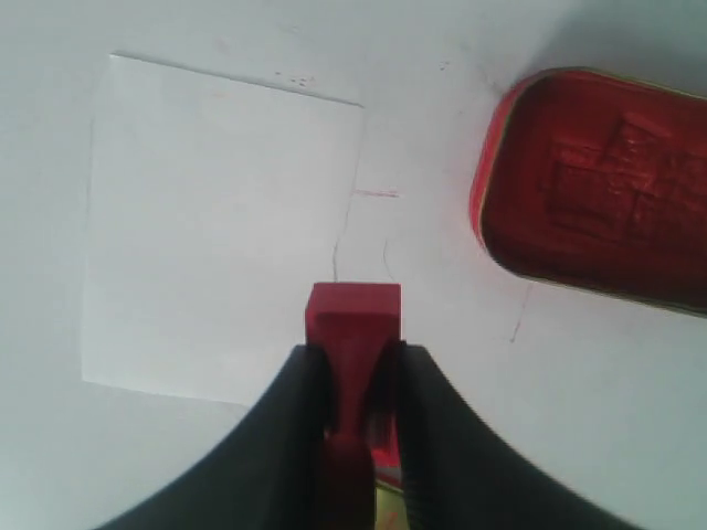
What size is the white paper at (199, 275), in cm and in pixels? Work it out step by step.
Actual span ≈ 14.4 cm
Edge pixels: (177, 394), (236, 81)
Apparent span = sqrt((236 - 177)^2 + (394 - 81)^2) = 319 px
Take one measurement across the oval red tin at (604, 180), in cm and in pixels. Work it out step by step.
Actual span ≈ 8.6 cm
Edge pixels: (581, 287), (626, 79)
Apparent span = sqrt((626 - 581)^2 + (287 - 79)^2) = 213 px
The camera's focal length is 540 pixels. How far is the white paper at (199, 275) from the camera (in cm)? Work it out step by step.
Depth = focal length * actual span / apparent span = 540 * 14.4 / 319 = 24.4 cm
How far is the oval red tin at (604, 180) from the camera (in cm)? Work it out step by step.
Depth = focal length * actual span / apparent span = 540 * 8.6 / 213 = 21.8 cm
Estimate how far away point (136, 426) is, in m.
0.259
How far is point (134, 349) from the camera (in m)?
0.248
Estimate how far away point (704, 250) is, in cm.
23.4
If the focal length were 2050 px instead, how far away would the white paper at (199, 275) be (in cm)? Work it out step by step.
Depth = focal length * actual span / apparent span = 2050 * 14.4 / 319 = 92.5 cm
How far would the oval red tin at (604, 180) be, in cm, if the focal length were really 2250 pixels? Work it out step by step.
Depth = focal length * actual span / apparent span = 2250 * 8.6 / 213 = 90.8 cm
